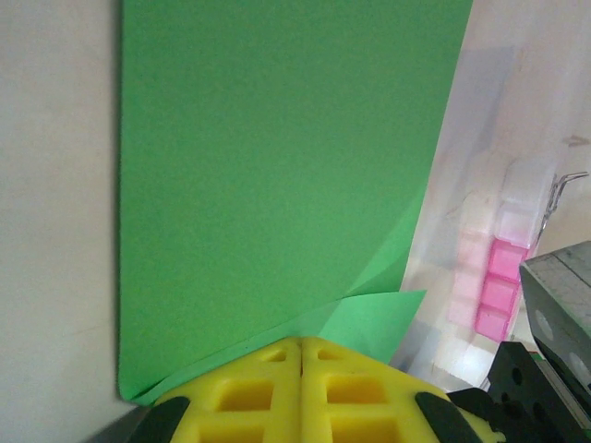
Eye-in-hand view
Input: I need to know if point (549, 143) is closer than 200 mm to the camera. Write 1 for yes and 0 for no.
Output: 0
Input: Distance of point (451, 80) from the lens in millimeters?
Output: 109
Input: I want to know how far point (441, 185) is from the camera. I need it in millimeters.
Output: 150
Input: Depth comparison between point (186, 322) and point (425, 68): which is farther?
Output: point (425, 68)
Input: How far into the scene is point (102, 204), counting from the camera in millimeters?
Output: 49
Input: How far away from the viewer does point (77, 348) sit in millimeters?
Output: 51
